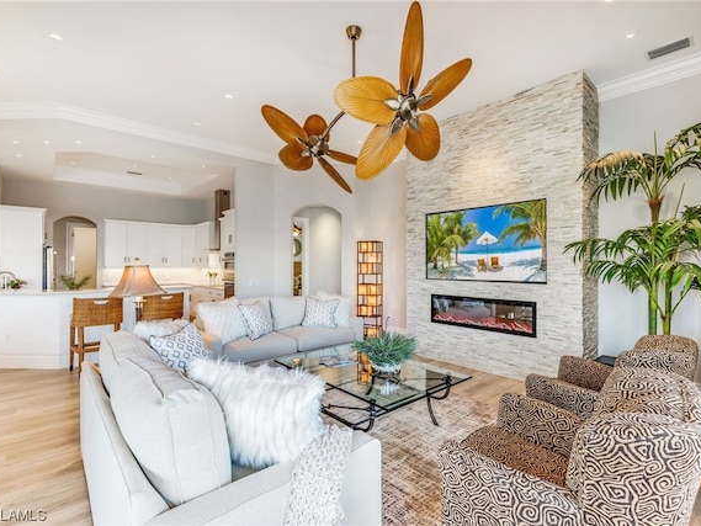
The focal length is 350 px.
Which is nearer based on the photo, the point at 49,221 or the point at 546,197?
the point at 546,197

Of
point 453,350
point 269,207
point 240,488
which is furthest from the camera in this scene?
point 269,207

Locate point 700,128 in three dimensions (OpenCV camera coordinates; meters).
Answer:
(2.91, -1.12, 2.86)

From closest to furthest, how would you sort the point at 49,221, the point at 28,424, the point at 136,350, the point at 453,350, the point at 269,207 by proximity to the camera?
1. the point at 136,350
2. the point at 28,424
3. the point at 453,350
4. the point at 269,207
5. the point at 49,221

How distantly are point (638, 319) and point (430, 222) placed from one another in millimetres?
2587

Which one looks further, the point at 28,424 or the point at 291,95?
the point at 291,95

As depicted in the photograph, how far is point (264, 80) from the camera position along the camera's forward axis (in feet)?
12.2

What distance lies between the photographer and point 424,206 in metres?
5.05

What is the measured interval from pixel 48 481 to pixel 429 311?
414 centimetres

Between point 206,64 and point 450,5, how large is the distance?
228 centimetres

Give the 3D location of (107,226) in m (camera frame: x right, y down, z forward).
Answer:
(-5.19, -0.79, 7.68)

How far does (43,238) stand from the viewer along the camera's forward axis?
6.61 metres

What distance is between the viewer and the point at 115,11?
2.70m

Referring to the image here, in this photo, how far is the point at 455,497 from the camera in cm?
144

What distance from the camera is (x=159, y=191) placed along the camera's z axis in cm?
806

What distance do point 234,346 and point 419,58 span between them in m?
3.20

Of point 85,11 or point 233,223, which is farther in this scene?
point 233,223

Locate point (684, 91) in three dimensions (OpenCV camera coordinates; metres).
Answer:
(3.25, -1.67, 3.35)

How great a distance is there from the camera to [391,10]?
264cm

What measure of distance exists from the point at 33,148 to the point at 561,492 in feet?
22.4

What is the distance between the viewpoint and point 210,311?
398cm

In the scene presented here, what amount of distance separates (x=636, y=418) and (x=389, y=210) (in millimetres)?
5614

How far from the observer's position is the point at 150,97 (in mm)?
4075
